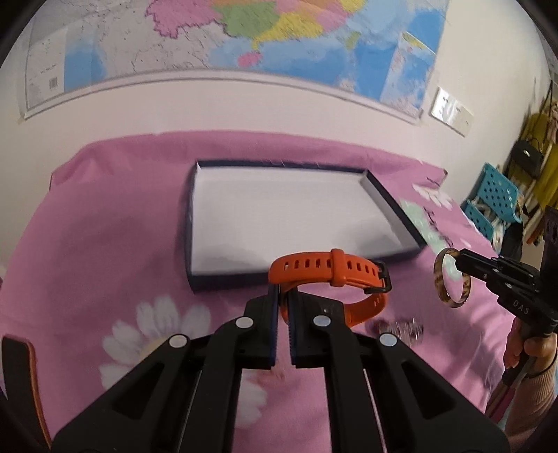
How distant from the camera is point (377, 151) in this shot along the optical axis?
0.446 metres

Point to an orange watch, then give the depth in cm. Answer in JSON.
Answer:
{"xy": [328, 274], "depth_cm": 9.1}

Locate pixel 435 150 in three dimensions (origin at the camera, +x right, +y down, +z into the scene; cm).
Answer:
(46.7, -22.6, 49.8)

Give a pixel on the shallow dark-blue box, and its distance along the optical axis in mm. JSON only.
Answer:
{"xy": [391, 206], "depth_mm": 317}

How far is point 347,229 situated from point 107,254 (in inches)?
11.74

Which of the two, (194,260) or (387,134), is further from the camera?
(387,134)

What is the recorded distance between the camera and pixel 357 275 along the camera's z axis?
0.089 metres

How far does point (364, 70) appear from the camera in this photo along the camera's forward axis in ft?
1.022

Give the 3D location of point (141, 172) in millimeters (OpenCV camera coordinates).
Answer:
(-227, -86, 289)

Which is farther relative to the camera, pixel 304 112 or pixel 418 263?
pixel 304 112

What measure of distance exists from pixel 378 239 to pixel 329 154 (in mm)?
210

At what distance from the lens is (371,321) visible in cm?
18.9

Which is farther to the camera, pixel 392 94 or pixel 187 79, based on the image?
pixel 392 94

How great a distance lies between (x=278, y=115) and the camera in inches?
13.94

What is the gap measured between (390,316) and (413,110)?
1.540 feet

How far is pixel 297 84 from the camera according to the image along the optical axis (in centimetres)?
31.7

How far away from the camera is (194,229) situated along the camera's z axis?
0.747 ft

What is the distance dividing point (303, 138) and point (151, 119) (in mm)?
285

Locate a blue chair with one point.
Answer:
(495, 206)

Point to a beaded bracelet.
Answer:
(398, 328)

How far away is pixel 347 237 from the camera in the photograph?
27.1 centimetres
